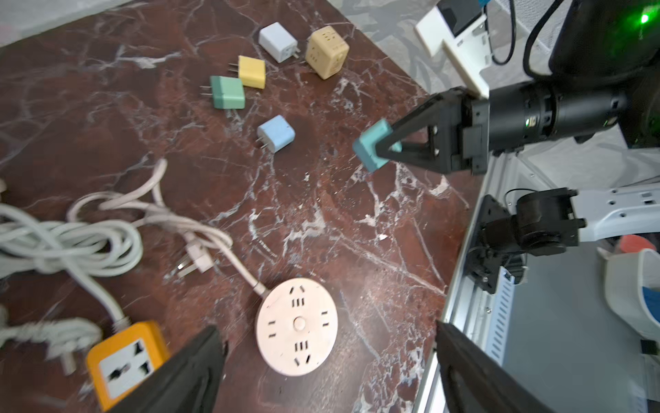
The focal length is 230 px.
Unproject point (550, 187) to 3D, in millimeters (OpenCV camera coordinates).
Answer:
(619, -47, 641)

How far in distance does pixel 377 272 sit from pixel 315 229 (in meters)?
0.120

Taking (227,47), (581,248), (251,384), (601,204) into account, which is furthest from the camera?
(581,248)

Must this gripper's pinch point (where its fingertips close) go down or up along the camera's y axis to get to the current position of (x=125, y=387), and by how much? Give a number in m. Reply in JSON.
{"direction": "down", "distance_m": 0.106}

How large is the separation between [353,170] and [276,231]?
0.581 ft

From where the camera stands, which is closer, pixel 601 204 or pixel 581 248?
pixel 601 204

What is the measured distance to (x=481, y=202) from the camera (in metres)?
0.518

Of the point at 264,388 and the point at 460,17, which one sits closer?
the point at 460,17

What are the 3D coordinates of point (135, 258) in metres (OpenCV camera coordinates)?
(-0.211, 0.054, 0.251)

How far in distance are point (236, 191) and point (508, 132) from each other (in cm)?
33.0

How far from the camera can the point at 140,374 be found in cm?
21.8

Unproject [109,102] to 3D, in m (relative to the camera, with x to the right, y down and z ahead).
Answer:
(-0.301, -0.134, 0.317)

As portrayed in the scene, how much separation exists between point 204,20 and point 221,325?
482 mm

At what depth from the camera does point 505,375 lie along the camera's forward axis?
0.067 meters

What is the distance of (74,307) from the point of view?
24.0 cm

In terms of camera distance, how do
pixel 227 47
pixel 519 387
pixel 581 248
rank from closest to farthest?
1. pixel 519 387
2. pixel 227 47
3. pixel 581 248

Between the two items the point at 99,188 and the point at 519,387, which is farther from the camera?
the point at 99,188

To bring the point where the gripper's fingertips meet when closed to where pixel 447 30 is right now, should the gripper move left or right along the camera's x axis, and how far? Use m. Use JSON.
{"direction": "right", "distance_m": 0.103}

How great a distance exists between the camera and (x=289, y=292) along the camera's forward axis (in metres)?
0.290

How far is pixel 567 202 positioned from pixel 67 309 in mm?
644

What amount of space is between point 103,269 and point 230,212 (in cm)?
13.9

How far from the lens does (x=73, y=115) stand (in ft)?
0.973

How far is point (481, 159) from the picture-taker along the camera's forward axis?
0.214 metres

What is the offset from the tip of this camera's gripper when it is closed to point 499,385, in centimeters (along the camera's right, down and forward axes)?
(4.7, -0.4, -3.2)

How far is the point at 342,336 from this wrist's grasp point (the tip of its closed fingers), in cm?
25.8

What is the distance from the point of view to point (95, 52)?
33.2 centimetres

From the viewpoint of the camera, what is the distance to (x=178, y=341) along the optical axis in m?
0.259
